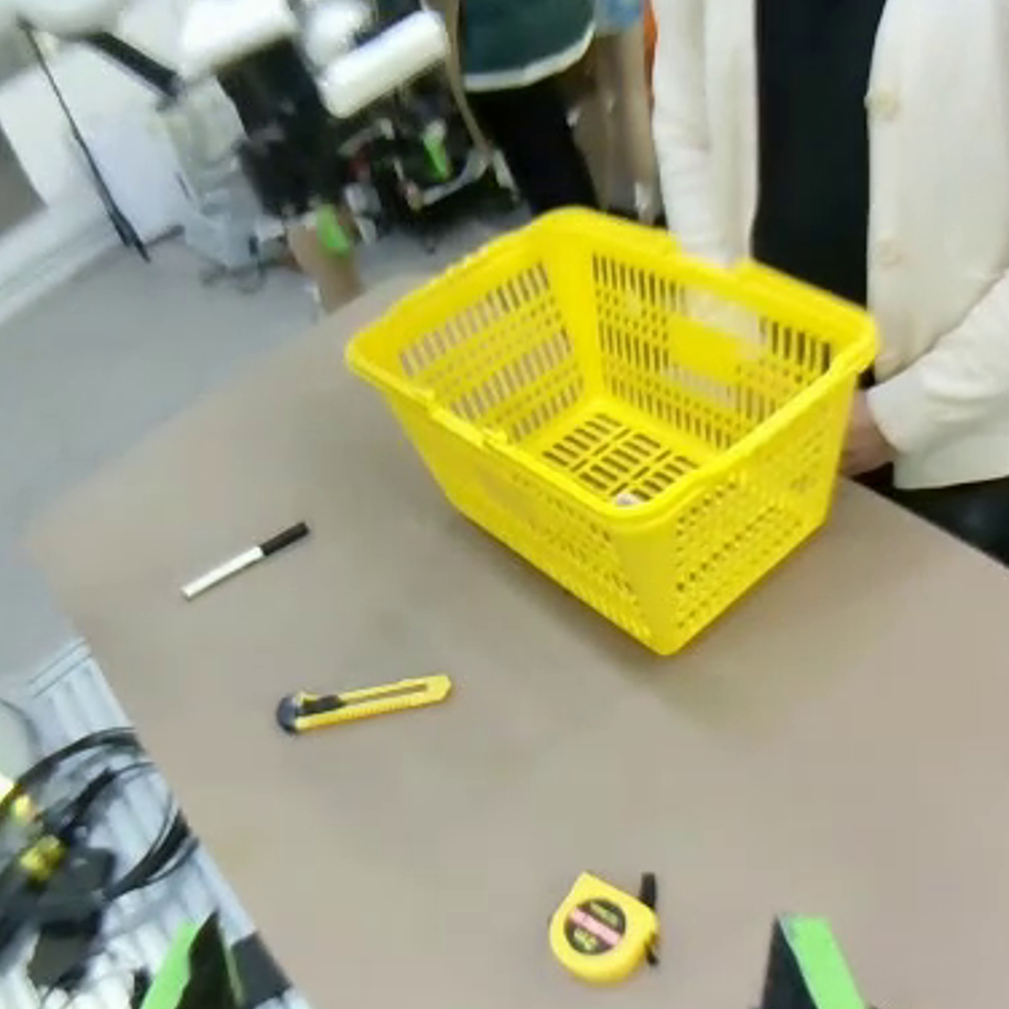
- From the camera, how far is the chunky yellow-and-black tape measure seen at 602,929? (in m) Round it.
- 0.57 m
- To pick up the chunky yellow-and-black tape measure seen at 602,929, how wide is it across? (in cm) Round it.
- 7 cm
